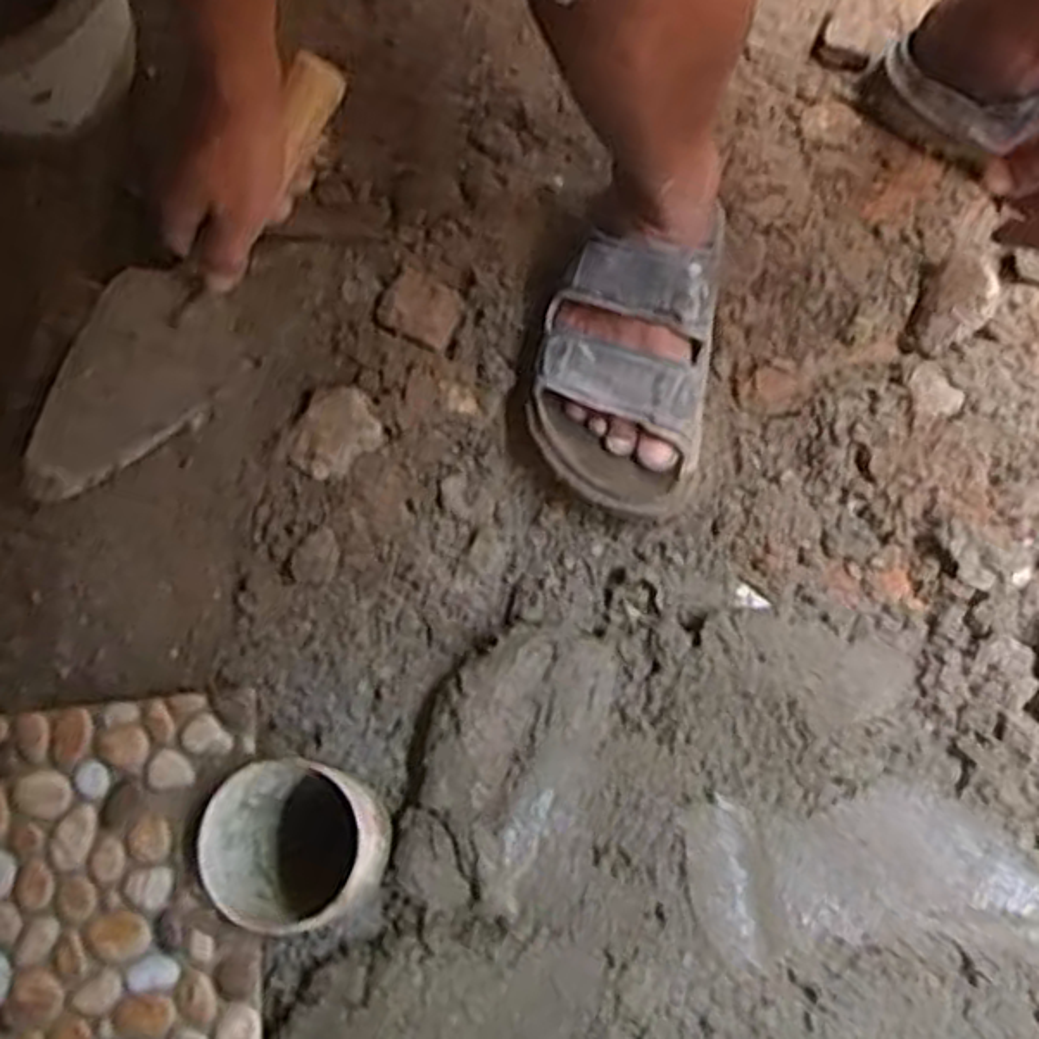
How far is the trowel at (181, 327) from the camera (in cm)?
63.0
